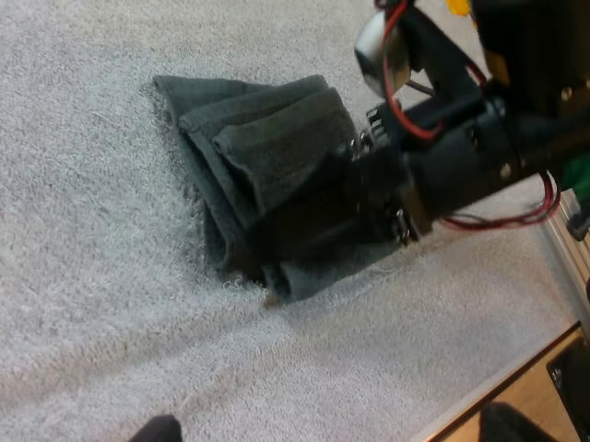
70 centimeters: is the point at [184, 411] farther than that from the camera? No
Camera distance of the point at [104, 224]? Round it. I'd say 33 centimeters.
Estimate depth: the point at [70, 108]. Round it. Somewhere near 35 centimeters.
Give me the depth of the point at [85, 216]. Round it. It's 33 centimeters away.
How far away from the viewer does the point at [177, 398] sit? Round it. Its depth is about 32 centimeters.
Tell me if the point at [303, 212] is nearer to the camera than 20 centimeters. No
